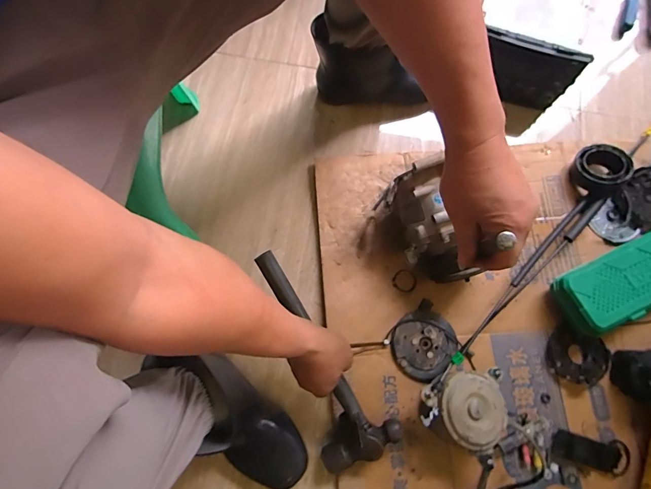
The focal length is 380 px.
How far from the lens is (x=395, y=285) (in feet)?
2.106

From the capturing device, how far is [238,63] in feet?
2.448

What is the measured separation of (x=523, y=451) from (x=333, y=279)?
39.0cm

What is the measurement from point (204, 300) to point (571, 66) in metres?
0.695

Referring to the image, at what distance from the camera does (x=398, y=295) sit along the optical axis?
24.97 inches

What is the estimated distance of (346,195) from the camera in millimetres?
677

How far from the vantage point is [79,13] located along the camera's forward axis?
0.902ft

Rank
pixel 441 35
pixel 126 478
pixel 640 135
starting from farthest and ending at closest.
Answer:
1. pixel 640 135
2. pixel 441 35
3. pixel 126 478

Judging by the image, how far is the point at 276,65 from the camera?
29.40 inches

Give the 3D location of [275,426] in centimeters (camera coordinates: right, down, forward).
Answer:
(-7.0, 25.6, 53.9)

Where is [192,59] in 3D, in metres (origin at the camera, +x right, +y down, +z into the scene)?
(-0.130, -0.181, 0.376)

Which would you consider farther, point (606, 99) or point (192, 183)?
point (606, 99)

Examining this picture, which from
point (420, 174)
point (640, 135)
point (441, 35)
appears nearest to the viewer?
point (441, 35)

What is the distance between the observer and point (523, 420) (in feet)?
1.951

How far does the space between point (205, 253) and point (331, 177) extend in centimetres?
39.5

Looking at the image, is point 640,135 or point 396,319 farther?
point 640,135

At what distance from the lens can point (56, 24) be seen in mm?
264

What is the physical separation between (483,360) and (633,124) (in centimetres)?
55.5

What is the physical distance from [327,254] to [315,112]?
0.915 feet

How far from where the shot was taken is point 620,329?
63.5 centimetres

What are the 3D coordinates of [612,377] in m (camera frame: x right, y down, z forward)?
(0.461, 0.214, 0.616)

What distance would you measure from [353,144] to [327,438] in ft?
1.627

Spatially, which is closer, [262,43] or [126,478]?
[126,478]
